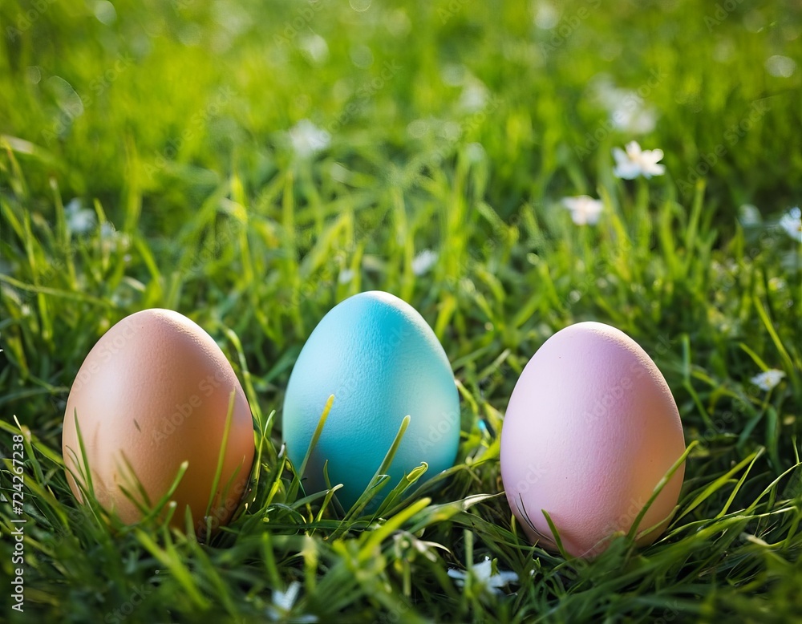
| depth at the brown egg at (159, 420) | 25.5 cm |
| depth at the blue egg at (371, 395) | 27.0 cm |
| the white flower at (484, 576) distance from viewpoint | 25.4 cm |
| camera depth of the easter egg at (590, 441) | 25.8 cm |
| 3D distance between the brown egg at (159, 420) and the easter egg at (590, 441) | 10.1 cm |
